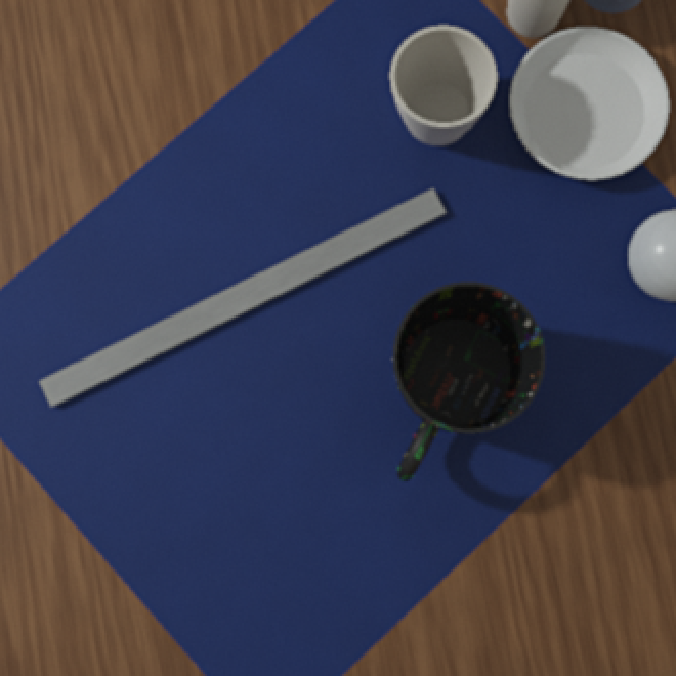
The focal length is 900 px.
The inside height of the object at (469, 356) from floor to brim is 8.3 centimetres.
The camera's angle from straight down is 9 degrees.
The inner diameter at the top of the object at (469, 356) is 8.0 centimetres.
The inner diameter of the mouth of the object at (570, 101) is 10.0 centimetres.
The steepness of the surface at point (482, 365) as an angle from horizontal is 0 degrees.
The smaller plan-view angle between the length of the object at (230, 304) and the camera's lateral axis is 26 degrees.
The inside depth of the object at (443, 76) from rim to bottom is 5.5 centimetres.
